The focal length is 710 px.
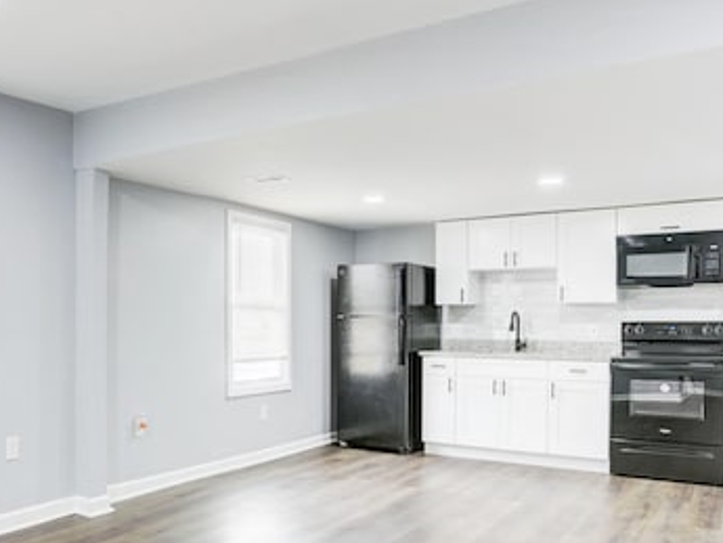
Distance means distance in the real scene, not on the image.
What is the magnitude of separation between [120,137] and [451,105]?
1.95 metres

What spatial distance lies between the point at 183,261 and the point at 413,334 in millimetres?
2359

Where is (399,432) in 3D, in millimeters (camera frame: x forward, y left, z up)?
(6399, -318, -1447)

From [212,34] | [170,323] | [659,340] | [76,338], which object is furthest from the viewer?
[659,340]

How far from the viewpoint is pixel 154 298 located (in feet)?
15.9

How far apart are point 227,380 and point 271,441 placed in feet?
2.69

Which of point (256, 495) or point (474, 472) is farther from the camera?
point (474, 472)

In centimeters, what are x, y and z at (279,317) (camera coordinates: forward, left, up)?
(624, 73, -41)

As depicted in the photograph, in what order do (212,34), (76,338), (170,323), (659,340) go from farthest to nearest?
(659,340)
(170,323)
(76,338)
(212,34)

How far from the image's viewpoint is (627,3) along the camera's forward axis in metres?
2.79

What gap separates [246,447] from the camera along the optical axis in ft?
18.7

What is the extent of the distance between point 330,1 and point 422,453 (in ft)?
14.9

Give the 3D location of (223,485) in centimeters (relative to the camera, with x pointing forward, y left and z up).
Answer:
(493, 99, -152)

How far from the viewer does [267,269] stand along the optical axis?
6.17 m

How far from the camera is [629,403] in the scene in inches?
222

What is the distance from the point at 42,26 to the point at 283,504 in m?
3.08

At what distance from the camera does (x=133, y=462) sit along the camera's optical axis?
459 cm

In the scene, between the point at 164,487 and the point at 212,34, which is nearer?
the point at 212,34

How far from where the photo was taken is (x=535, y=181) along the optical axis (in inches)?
196

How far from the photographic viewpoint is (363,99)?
10.8 feet

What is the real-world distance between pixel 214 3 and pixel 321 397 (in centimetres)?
457

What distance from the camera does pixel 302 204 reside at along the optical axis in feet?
19.0

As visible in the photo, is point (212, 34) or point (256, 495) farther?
point (256, 495)
